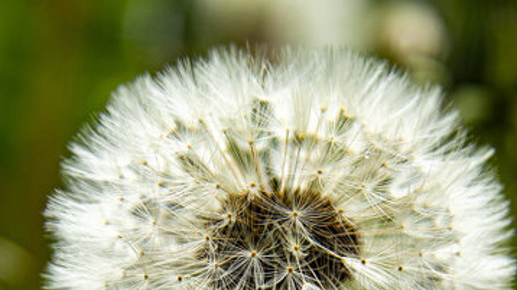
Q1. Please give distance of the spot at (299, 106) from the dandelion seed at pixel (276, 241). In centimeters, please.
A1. 1.5 cm.

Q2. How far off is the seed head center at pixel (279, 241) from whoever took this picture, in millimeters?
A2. 169 mm.

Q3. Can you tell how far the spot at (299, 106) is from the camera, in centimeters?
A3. 17.4 cm.

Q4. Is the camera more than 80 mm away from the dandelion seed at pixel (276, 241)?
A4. Yes.

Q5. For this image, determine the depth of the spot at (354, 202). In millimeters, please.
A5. 172 mm.

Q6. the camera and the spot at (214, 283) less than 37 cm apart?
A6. Yes.

